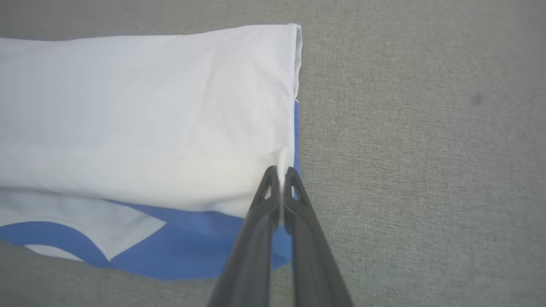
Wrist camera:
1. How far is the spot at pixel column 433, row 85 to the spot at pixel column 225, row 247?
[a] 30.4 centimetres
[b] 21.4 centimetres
[b]
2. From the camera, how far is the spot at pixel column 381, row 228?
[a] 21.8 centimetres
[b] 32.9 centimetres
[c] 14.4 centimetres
[c]
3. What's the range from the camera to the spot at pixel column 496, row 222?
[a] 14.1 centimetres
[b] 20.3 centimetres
[a]
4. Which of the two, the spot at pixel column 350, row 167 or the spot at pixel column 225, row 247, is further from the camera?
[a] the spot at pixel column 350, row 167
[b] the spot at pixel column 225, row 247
[a]
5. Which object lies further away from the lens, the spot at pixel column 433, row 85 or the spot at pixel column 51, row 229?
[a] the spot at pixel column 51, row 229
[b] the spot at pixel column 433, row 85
[b]
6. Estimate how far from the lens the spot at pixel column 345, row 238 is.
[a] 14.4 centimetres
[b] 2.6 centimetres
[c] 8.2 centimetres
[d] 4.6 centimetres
[a]
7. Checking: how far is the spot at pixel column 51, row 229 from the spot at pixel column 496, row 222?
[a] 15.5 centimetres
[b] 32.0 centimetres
[b]
